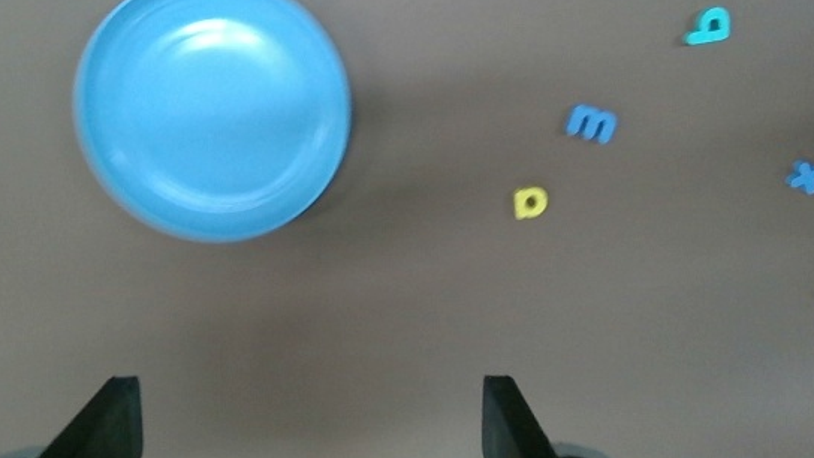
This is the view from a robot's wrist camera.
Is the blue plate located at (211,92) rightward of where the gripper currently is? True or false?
false
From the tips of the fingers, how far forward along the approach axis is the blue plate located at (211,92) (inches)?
11.1 in
